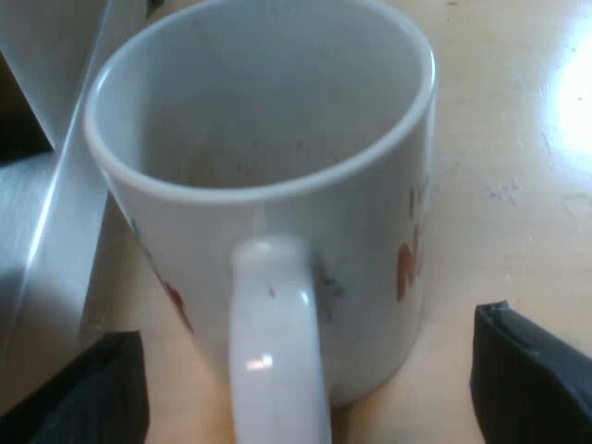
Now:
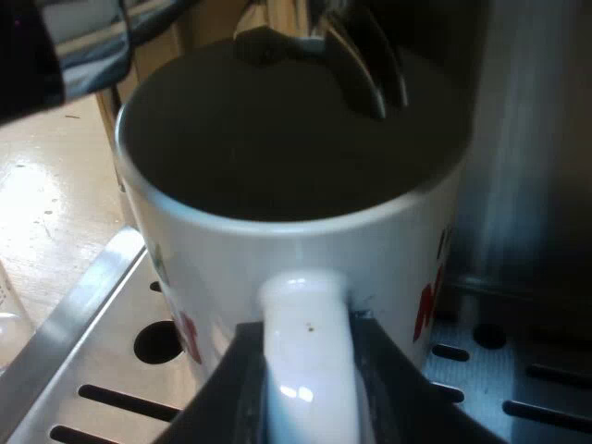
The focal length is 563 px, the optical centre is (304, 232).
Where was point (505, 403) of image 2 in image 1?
out of view
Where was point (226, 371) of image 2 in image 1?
on the gripper
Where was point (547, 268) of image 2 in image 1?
out of view
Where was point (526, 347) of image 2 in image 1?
out of view
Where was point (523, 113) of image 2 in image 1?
out of view
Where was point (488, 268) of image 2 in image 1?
out of view
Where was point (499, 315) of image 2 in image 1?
out of view
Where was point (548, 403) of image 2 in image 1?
out of view
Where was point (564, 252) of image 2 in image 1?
out of view
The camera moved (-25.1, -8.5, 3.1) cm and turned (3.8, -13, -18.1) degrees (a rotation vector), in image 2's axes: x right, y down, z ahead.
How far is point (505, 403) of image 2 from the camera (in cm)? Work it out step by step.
Same point in image 1: out of view, so can't triangulate
Estimated depth ~ 18.1 cm
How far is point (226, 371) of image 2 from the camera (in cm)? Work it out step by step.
Same point in image 1: it moves with the camera, so can't triangulate
Estimated depth ~ 8.7 cm
